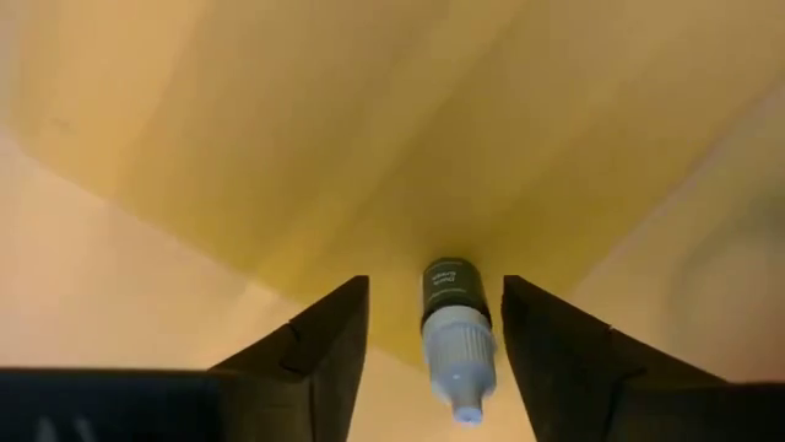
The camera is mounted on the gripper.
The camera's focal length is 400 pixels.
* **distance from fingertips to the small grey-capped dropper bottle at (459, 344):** 1.0 in
